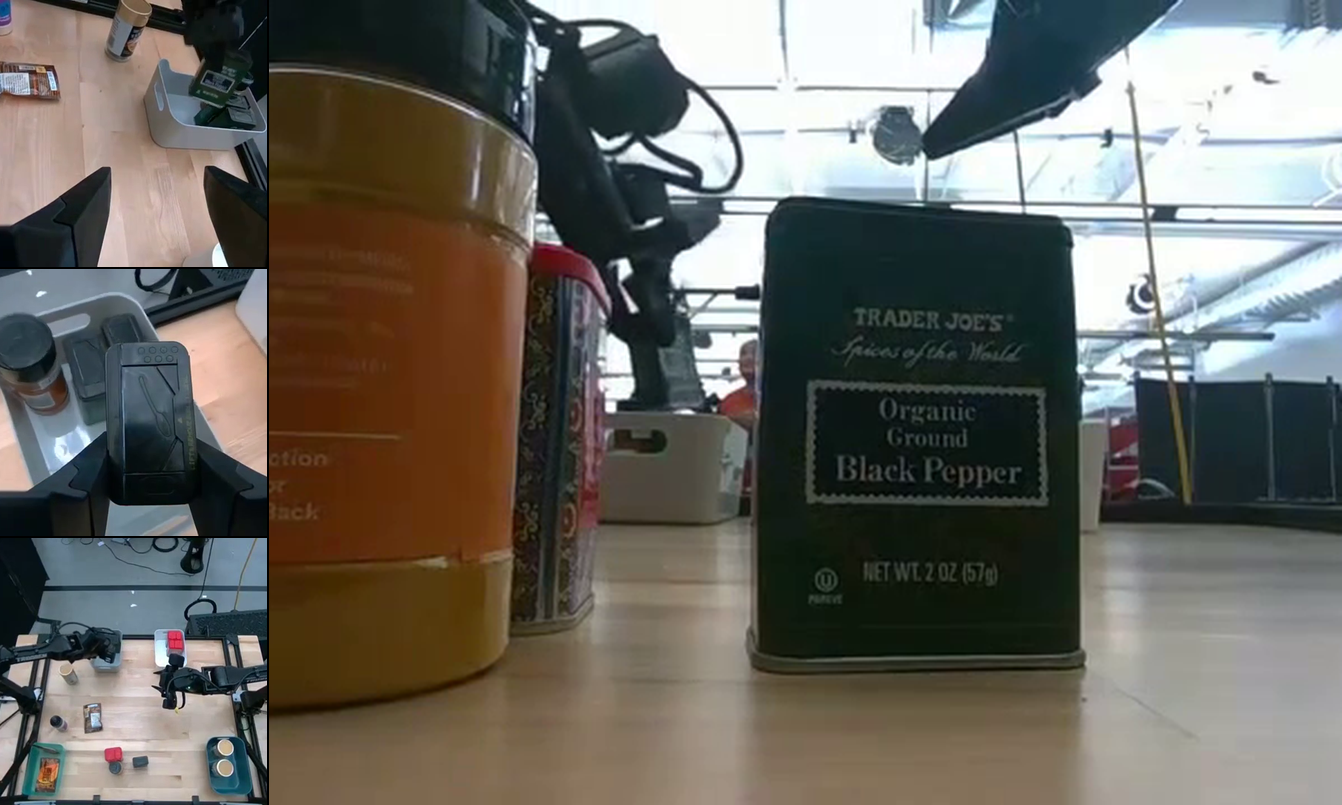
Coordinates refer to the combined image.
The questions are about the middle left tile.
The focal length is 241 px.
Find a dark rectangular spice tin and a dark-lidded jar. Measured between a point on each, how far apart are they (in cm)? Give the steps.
Dark rectangular spice tin: at (147, 410), depth ≈ 8.1 cm
Dark-lidded jar: at (20, 350), depth ≈ 15.6 cm
Offset in the image plane ≈ 8.3 cm
Depth offset = 15.6 - 8.1 = 7.5 cm
Total distance = √(offset in the image plane² + depth offset²) = √(8.3² + 7.5²) = 11.2 cm
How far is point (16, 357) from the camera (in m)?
0.154
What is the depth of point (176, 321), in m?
0.306
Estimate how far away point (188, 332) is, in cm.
30.2
